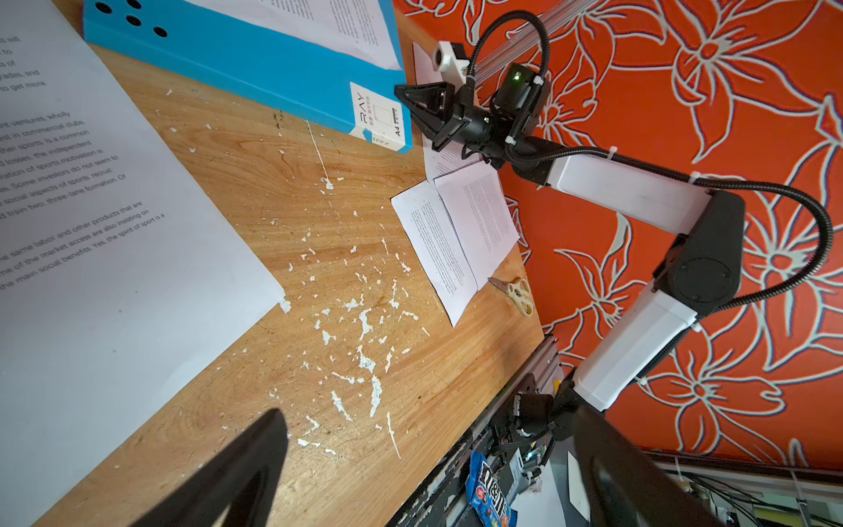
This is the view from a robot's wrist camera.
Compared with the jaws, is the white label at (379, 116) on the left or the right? The answer is left.
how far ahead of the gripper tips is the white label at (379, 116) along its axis Estimated 14.4 in.
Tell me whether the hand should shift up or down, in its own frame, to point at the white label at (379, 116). It's up.
